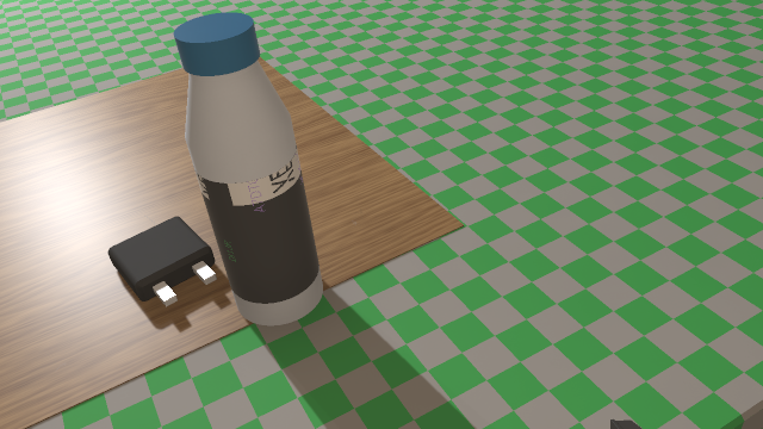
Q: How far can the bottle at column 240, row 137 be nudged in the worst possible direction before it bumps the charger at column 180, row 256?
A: roughly 1.1 centimeters
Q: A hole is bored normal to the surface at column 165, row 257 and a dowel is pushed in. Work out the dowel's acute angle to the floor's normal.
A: roughly 0 degrees
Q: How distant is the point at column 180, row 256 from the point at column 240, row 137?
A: roughly 11.1 centimeters
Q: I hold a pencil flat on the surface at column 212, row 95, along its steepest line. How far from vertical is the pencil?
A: roughly 18 degrees
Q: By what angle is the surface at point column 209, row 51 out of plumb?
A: roughly 0 degrees
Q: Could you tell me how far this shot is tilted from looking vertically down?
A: roughly 53 degrees
